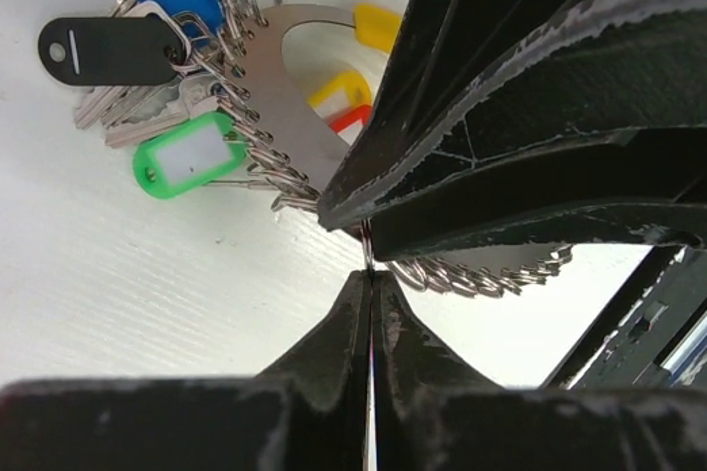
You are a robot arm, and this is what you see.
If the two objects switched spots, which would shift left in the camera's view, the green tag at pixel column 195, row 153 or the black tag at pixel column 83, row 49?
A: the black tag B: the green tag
B

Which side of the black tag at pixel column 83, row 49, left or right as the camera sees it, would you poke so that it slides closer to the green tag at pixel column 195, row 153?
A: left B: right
A

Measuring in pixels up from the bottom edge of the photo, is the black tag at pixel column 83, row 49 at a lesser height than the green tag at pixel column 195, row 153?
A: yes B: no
B

